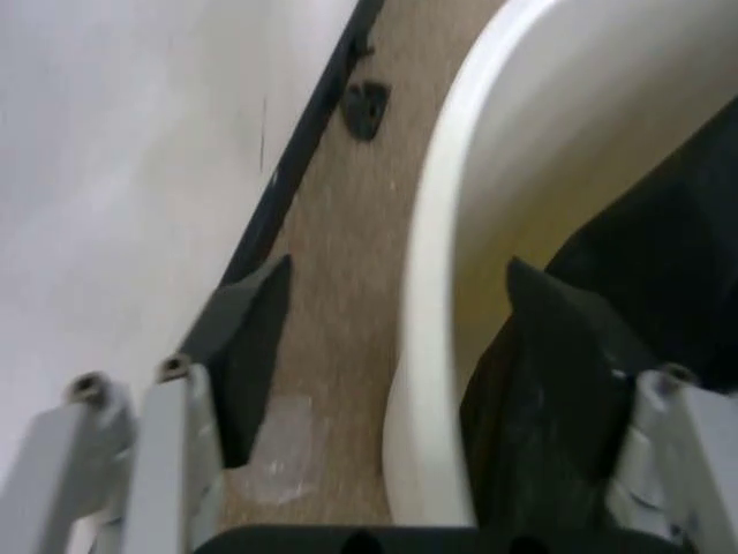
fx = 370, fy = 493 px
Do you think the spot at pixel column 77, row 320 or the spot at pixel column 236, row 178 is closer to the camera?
spot at pixel column 77, row 320
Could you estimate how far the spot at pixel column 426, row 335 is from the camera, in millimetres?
95
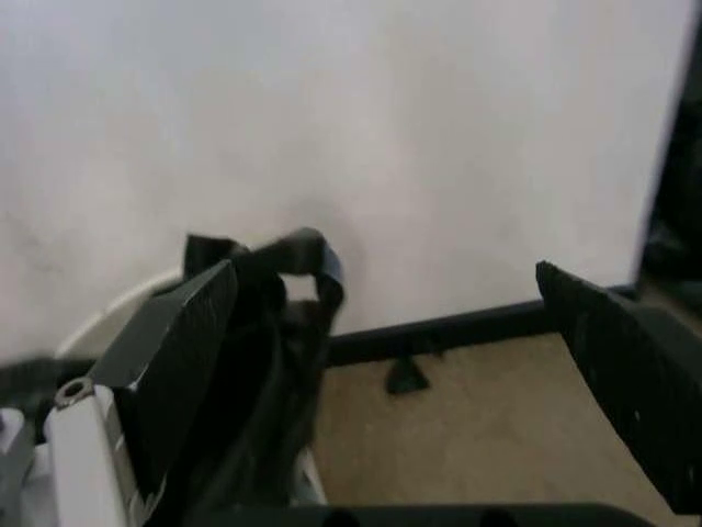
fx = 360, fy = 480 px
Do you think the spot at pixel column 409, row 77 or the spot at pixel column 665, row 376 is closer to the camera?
spot at pixel column 665, row 376
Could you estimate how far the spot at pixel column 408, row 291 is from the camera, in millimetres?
526
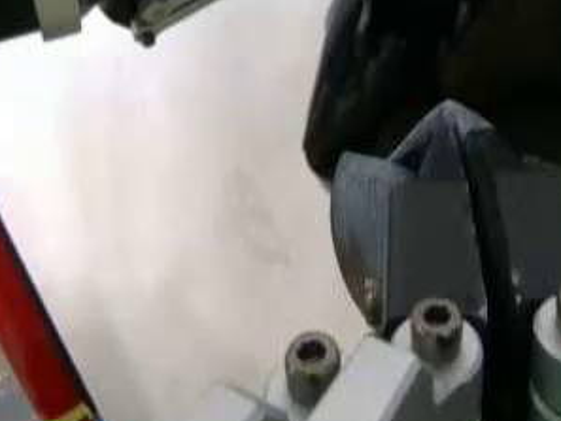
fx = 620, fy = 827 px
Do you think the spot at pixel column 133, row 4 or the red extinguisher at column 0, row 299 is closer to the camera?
spot at pixel column 133, row 4
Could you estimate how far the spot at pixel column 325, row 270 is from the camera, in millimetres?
606
